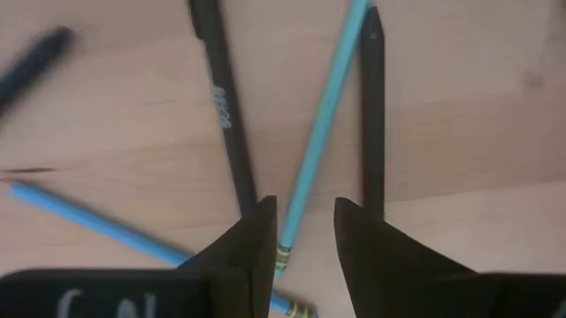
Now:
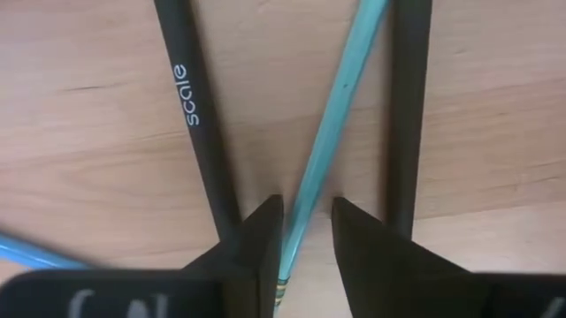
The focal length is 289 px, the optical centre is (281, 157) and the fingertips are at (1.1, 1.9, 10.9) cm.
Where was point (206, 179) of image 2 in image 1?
[233, 169]
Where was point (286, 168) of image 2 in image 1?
[288, 159]
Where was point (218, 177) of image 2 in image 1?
[242, 166]
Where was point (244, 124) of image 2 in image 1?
[259, 127]
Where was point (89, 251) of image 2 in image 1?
[146, 225]
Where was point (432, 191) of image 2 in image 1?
[397, 180]
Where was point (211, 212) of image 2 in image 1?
[236, 195]
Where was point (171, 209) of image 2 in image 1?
[207, 192]
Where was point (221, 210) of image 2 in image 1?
[243, 193]
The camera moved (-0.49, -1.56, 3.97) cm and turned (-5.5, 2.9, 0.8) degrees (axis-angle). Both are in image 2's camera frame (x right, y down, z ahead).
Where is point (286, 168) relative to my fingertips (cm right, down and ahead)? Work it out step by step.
Match in image 1: (288, 159)
Lens distortion: small
Without the rotation = (288, 159) rotated by (5.5, -2.9, -0.8) degrees = (273, 131)
Shift in y = 131 - 168 = -37 px
Pixels from centre = 131 - 157 = -26 px
Depth = (focal length × move down - pixels from centre × move ahead) / shift = (289 × (-1.56) - (-26) × 3.97) / (-37) = (-450.84 - (-103.22)) / (-37) = -347.62 / (-37) = 9.4 cm
Right of the camera = (x - centre x) × depth / focal length = (286 - 281) × 9.4 / 289 = 0.2 cm
Down from the camera = (y - centre y) × depth / focal length = (168 - 157) × 9.4 / 289 = 0.4 cm
From the fingertips = (right, down, depth) - fingertips = (0.2, 0.4, 9.4) - (1.1, 1.9, 10.9) = (-0.9, -1.5, -1.5) cm
Between the fingers? no
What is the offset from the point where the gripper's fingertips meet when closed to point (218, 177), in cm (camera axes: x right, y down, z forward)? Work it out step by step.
Match in image 1: (242, 166)
Lens distortion: small
Without the rotation = (242, 166) rotated by (5.5, -2.9, -0.8) degrees = (227, 139)
Shift in y = 139 - 177 = -38 px
Pixels from centre = 139 - 157 = -18 px
Depth = (focal length × move down - pixels from centre × move ahead) / shift = (289 × (-1.56) - (-18) × 3.97) / (-38) = (-450.84 - (-71.46)) / (-38) = -379.38 / (-38) = 10.0 cm
Right of the camera = (x - centre x) × depth / focal length = (218 - 281) × 10.0 / 289 = -2.2 cm
Down from the camera = (y - centre y) × depth / focal length = (177 - 157) × 10.0 / 289 = 0.7 cm
From the fingertips = (right, down, depth) - fingertips = (-2.2, 0.7, 10.0) - (1.1, 1.9, 10.9) = (-3.3, -1.2, -0.9) cm
Between the fingers? maybe
